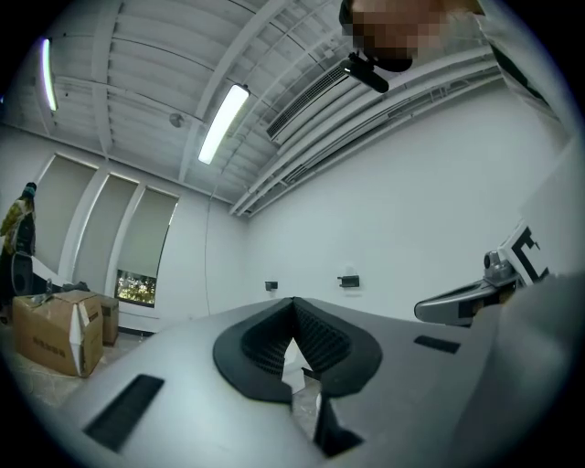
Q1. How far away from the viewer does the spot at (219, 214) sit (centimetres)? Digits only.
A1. 283.6

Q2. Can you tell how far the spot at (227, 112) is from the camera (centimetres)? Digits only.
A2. 110.1

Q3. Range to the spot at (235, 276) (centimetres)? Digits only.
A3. 263.6

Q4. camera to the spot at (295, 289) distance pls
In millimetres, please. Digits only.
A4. 1620

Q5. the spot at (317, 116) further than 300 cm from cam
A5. no

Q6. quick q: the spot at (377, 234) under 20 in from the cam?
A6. no

